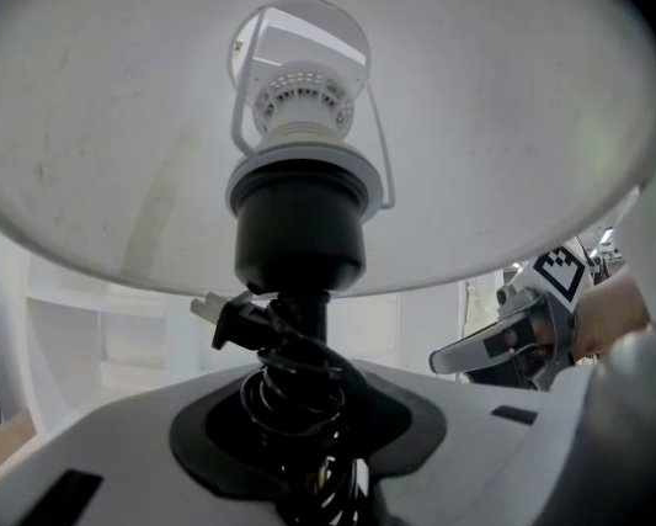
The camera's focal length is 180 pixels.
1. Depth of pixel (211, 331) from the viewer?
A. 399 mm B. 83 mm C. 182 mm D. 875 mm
A. 399 mm
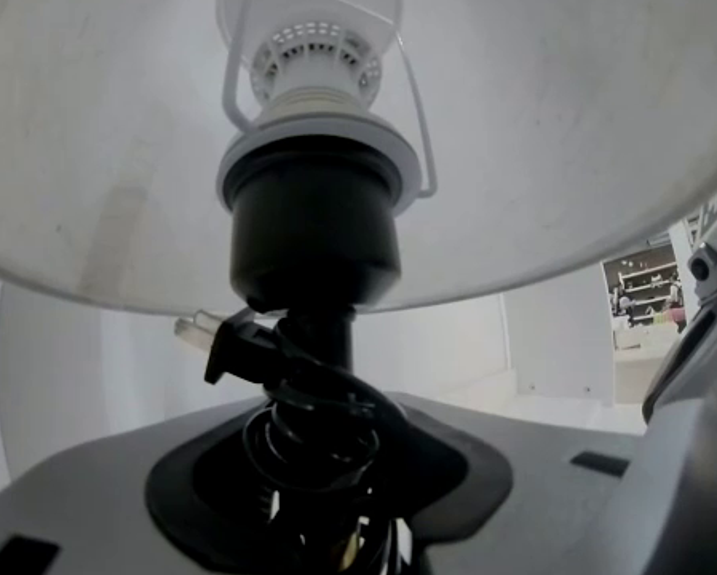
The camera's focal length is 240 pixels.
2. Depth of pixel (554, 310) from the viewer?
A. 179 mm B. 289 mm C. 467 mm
C. 467 mm
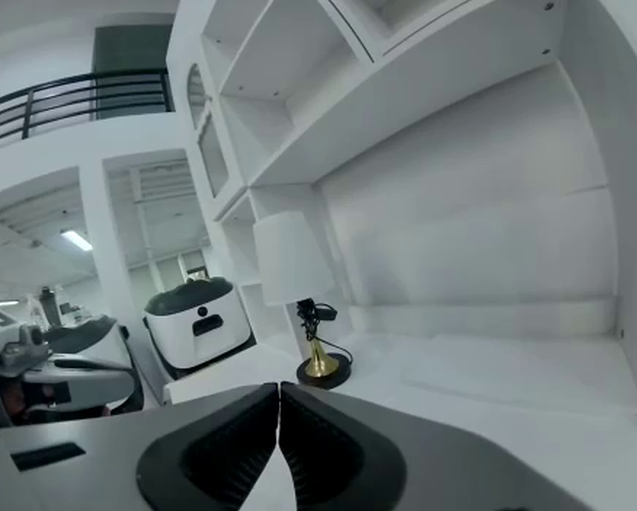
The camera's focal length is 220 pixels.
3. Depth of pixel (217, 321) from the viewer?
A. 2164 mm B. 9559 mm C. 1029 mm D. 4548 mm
C. 1029 mm
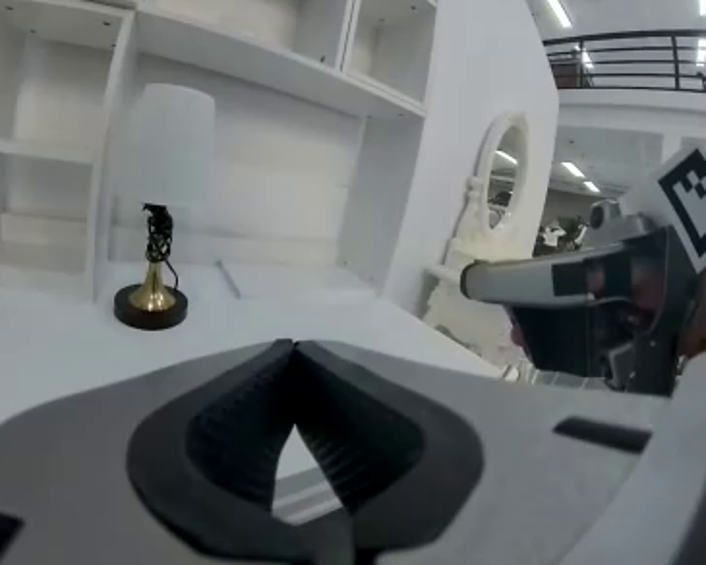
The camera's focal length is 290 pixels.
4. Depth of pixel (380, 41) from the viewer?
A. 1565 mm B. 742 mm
B. 742 mm
